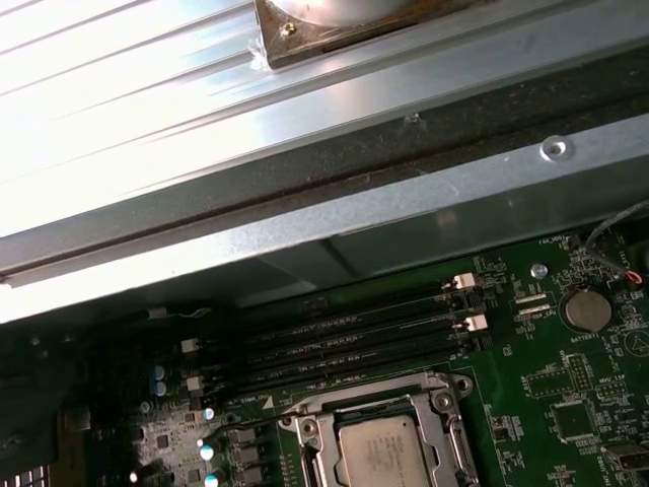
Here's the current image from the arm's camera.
Please tell me whether the round coin battery located at (586,309) or pixel (276,322) is farther from the camera.
=> Pixel (276,322).
Please tell me whether pixel (577,285) or pixel (564,147) is farther from the camera.
=> Pixel (577,285).
Please tell me whether pixel (591,341) or pixel (234,107) is farther from the camera.
=> Pixel (234,107).
What's the distance from my viewpoint to pixel (243,469) in mm? A rough figure will do.
=> 204 mm.
Measure the round coin battery located at (586,309) to pixel (276,322), straight line. [mm] A rough figure will do.
=> 145 mm.
need distance pixel (234,107) to pixel (243,469)
[mm] A rough figure will do.
=> 205 mm.
how far between pixel (591,341) and pixel (564,147)
[mm] A rough figure will do.
=> 145 mm.
Is pixel (83,449) less than 120 mm away from where the picture was taken? (yes/no)
=> No.
